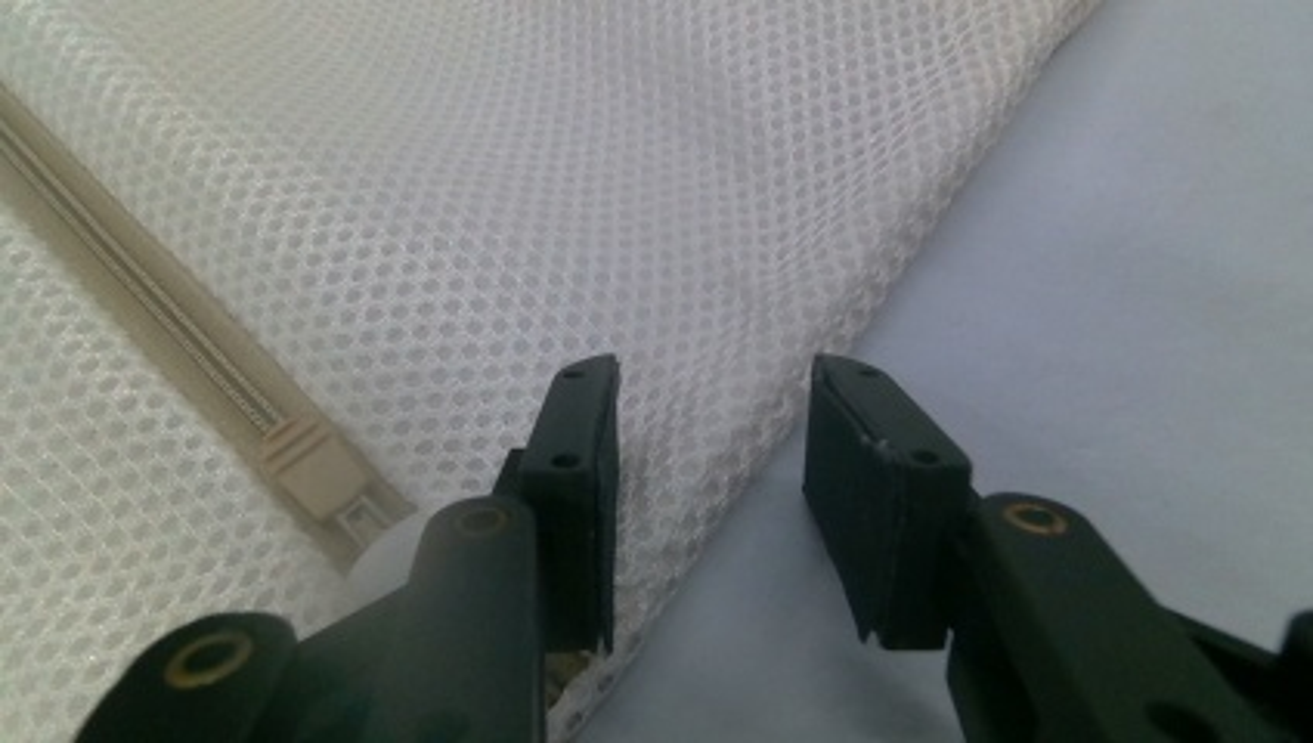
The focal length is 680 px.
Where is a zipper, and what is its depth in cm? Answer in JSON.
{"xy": [230, 379], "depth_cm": 11.5}
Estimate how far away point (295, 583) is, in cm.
9.3
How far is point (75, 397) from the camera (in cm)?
11.1
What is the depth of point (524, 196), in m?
0.140
